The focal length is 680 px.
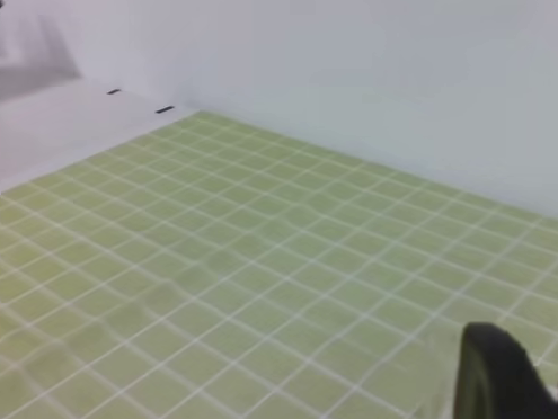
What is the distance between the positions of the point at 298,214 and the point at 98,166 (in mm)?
303

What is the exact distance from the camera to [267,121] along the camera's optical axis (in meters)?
1.004

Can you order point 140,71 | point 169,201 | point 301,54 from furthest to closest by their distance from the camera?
point 140,71
point 301,54
point 169,201

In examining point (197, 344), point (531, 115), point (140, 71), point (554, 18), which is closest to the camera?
point (197, 344)

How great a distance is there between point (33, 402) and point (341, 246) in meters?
0.334

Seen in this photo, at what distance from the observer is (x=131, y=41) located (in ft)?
3.790

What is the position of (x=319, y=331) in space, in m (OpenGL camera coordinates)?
(0.035, -0.106, -0.591)

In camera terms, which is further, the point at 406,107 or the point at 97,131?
the point at 97,131

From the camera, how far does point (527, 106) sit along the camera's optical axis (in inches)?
28.74

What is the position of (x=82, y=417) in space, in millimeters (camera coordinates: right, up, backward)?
(-147, -156, -512)

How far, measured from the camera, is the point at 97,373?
55.4cm

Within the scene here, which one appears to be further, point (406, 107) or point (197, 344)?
point (406, 107)

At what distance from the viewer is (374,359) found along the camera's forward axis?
555 millimetres

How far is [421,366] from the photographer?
0.547 m

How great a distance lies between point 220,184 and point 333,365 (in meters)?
0.360

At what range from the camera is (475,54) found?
2.449 ft

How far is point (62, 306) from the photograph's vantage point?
63.9 cm

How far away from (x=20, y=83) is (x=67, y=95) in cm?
12.3

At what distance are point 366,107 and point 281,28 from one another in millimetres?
161

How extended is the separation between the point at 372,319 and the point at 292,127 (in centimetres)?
43.3

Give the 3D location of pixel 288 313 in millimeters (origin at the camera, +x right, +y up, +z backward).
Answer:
(8, -94, -614)

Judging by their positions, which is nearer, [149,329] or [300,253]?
[149,329]

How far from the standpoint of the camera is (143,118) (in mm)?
1088
